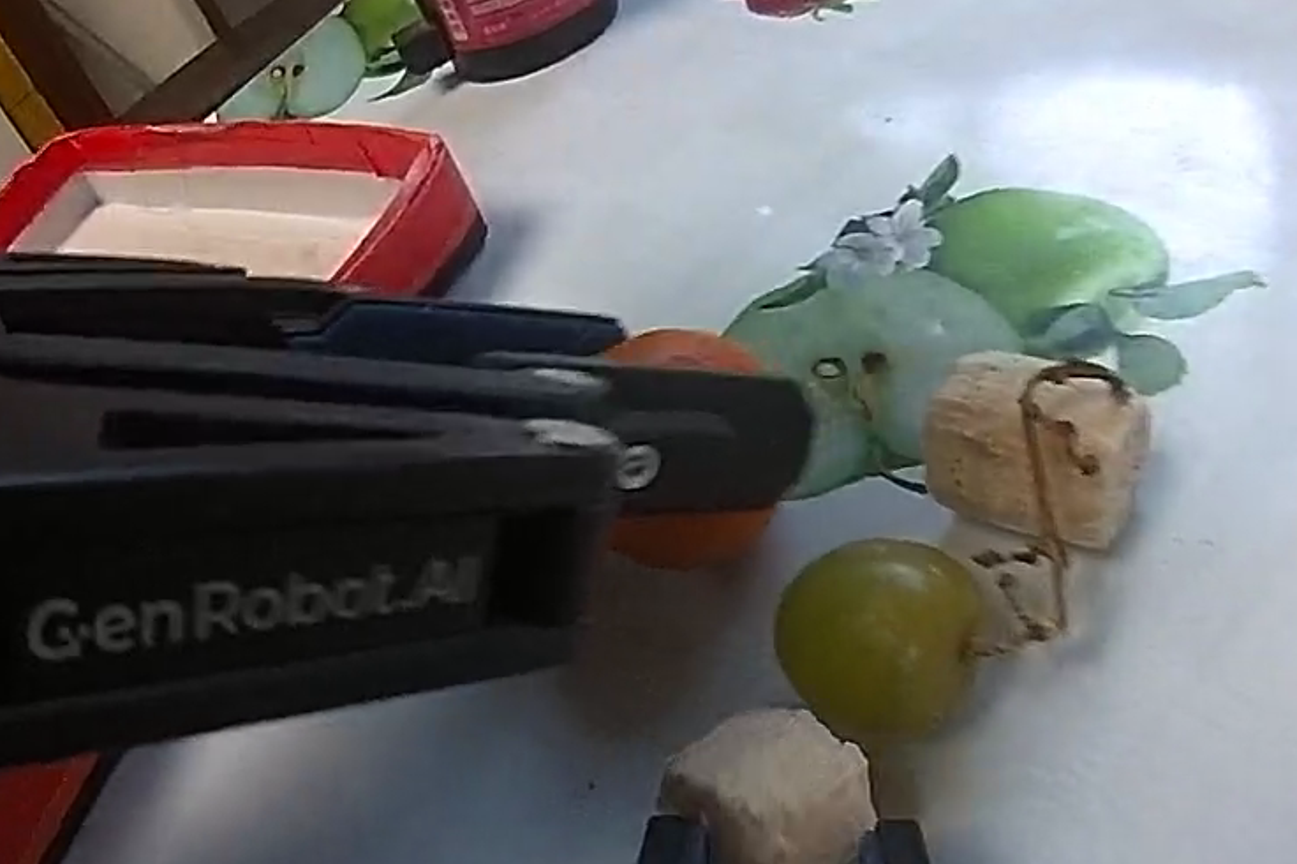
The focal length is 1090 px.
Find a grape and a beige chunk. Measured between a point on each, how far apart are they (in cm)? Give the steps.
Grape: pixel (876, 635), depth ~ 13.4 cm
Beige chunk: pixel (767, 836), depth ~ 11.8 cm
Gap in the image plane ~ 2.5 cm
Depth gap = 13.4 - 11.8 = 1.6 cm
Total distance = sqrt(gap in the image plane**2 + depth gap**2) = sqrt(2.5**2 + 1.6**2) = 3.0 cm
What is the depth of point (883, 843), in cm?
11.2
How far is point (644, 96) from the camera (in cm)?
27.1
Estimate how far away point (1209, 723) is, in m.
0.137
